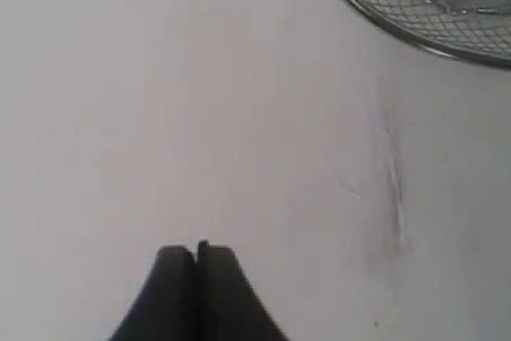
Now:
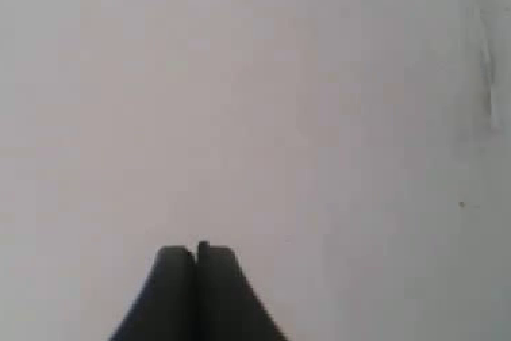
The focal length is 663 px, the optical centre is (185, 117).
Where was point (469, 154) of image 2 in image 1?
[381, 277]
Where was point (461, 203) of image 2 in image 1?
[376, 324]
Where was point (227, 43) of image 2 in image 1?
[160, 194]
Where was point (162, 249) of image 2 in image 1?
on the gripper
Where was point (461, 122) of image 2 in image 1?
[373, 247]
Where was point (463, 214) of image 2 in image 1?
[377, 334]
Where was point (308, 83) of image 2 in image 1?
[237, 224]
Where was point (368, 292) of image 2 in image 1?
out of view
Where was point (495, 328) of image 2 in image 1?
out of view
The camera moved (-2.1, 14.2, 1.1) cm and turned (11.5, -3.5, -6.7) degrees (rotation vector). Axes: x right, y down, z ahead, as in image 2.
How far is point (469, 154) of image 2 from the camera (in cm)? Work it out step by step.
Match in image 1: (381, 277)
Lens distortion: small
Corrected for the turn = (381, 277) rotated by (-11.5, 3.5, 6.7) degrees = (413, 459)
Parallax in y = 459 - 154 = 305 px
Pixels from centre = 459 - 117 = 342 px
Depth = (focal length * move down - pixels from centre * move ahead) / parallax = (663 * 14.2 - 342 * 1.1) / 305 = (9414.6 - 376.2) / 305 = 9038.4 / 305 = 29.6 cm
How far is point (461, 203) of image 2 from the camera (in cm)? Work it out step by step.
Match in image 1: (376, 324)
Lens distortion: small
Corrected for the turn = (376, 324) rotated by (-11.5, 3.5, 6.7) degrees = (404, 515)
Parallax in y = 515 - 203 = 312 px
Pixels from centre = 515 - 117 = 398 px
Depth = (focal length * move down - pixels from centre * move ahead) / parallax = (663 * 14.2 - 398 * 1.1) / 312 = (9414.6 - 437.8) / 312 = 8976.8 / 312 = 28.8 cm
